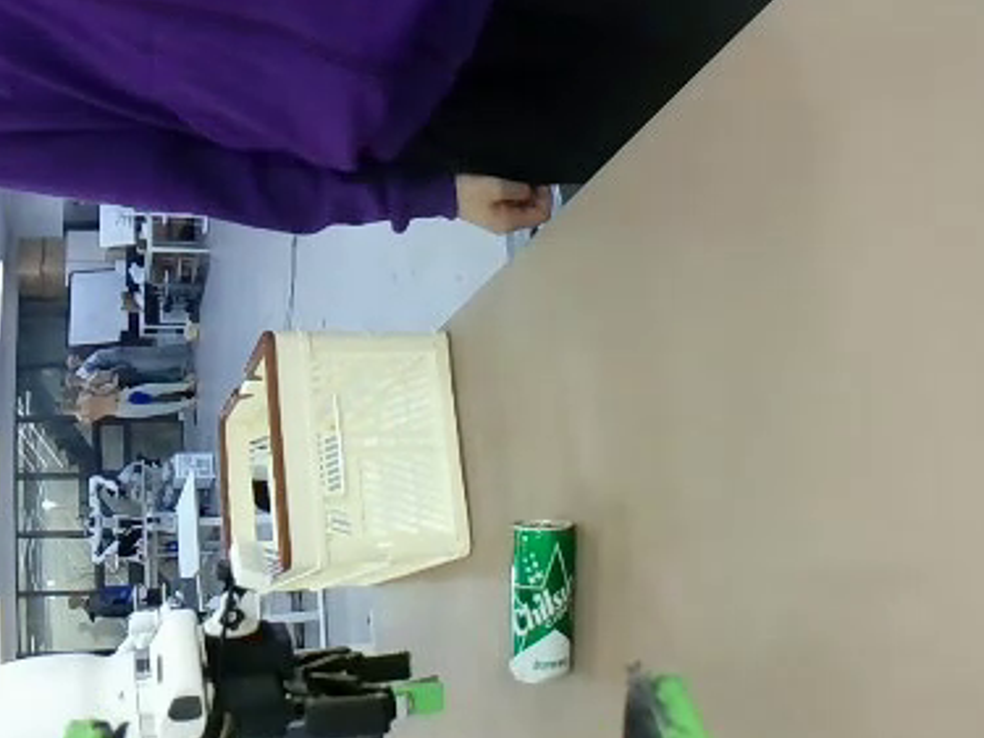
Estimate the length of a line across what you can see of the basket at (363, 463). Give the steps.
Real size ≈ 23.5 cm
Opposite edges: (326, 334), (354, 587)
Apparent size = √((354 - 326)² + (587 - 334)²) = 255 px
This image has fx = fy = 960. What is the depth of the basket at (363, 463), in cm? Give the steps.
Depth = focal length · real size / apparent size = 960 · 23.5 / 255 = 88.5 cm
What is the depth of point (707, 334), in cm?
56.0
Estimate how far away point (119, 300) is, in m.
4.85
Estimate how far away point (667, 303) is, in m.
0.60
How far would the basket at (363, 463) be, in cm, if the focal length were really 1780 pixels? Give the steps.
Depth = focal length · real size / apparent size = 1780 · 23.5 / 255 = 164.0 cm
